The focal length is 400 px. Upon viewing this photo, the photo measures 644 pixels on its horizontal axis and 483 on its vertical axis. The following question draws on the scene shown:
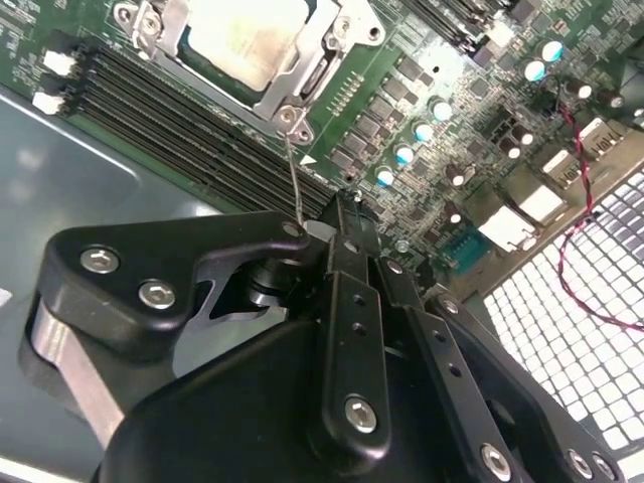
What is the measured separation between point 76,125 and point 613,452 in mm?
258

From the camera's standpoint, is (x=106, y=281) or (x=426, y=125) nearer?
(x=106, y=281)

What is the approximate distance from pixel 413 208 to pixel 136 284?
0.172 metres

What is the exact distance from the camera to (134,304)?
0.216ft

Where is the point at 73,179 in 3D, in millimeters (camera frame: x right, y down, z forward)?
(-125, -30, 201)

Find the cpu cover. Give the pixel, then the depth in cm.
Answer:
(302,76), 17.8 cm

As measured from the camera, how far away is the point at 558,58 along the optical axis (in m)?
0.173

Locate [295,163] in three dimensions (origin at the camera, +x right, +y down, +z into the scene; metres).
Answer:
(-0.013, -0.039, 0.206)

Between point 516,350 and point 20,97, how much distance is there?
0.260 metres

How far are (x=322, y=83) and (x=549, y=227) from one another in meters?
0.126

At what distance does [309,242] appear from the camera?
113 millimetres

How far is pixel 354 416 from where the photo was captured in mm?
62

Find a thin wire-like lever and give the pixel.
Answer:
(294,182)

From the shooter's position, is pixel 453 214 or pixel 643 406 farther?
pixel 453 214

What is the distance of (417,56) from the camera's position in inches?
6.97

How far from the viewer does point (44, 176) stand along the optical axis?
0.661ft

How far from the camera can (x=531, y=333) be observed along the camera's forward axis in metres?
0.168

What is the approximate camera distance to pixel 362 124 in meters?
0.187

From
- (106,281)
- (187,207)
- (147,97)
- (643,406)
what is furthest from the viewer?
(187,207)
